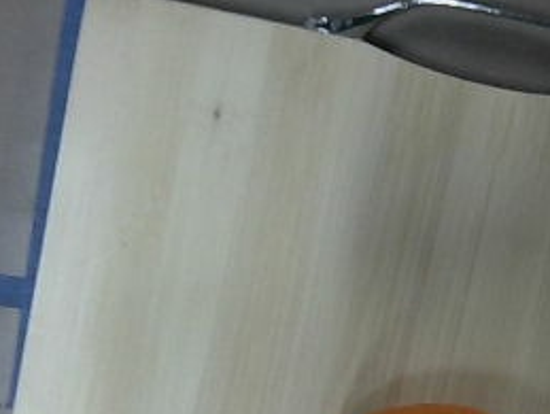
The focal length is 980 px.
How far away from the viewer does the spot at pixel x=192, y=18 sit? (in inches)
approx. 11.7 inches
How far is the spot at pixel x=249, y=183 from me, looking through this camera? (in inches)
approx. 11.8 inches
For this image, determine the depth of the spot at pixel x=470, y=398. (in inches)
approx. 11.9 inches
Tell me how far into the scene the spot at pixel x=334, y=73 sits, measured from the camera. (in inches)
approx. 11.6 inches
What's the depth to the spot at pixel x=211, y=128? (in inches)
approx. 11.8 inches
